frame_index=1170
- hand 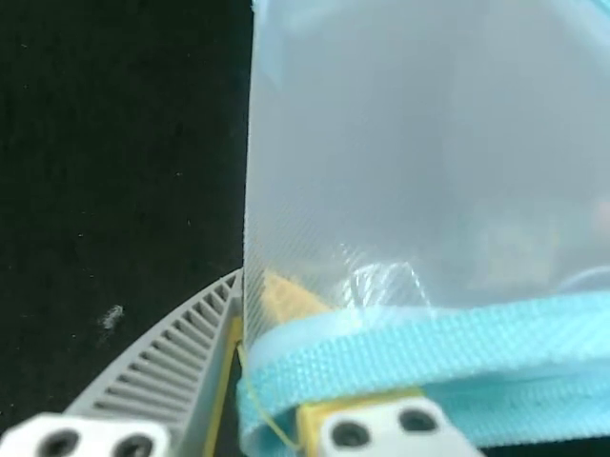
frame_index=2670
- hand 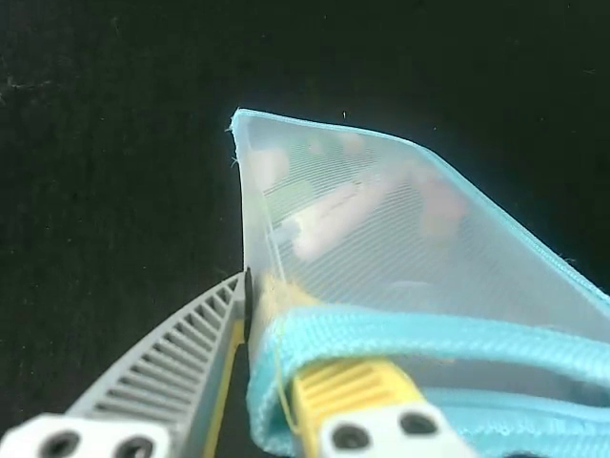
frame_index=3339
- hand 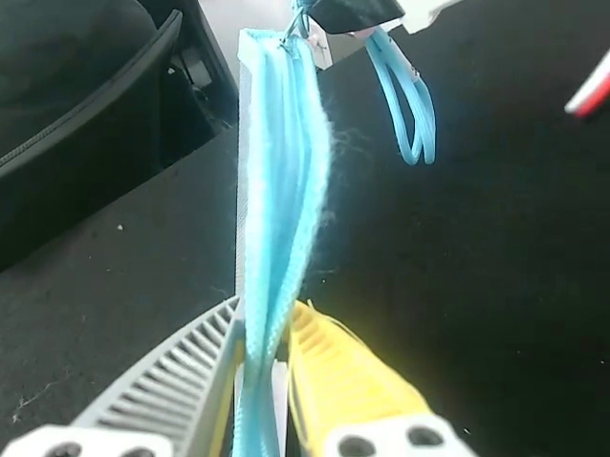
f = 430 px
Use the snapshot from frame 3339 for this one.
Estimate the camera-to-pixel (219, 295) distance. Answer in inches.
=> 14.1 in.
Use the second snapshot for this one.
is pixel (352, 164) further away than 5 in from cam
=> Yes.
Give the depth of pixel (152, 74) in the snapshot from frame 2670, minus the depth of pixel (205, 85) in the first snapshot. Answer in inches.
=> 3.0 in.
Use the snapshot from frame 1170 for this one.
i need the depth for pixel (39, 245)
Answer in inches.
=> 8.3 in.
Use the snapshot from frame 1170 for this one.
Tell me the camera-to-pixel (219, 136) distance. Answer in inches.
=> 8.9 in.
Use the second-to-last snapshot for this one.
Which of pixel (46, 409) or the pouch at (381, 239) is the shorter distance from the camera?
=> The pouch at (381, 239).
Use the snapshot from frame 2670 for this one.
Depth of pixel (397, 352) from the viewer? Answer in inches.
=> 3.7 in.
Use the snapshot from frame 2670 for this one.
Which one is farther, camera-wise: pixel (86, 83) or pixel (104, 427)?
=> Pixel (86, 83).
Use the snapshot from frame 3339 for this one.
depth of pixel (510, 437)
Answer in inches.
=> 9.1 in.
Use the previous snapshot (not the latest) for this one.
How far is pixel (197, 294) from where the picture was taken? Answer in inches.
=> 10.6 in.
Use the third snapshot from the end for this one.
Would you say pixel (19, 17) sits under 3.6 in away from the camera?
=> No.
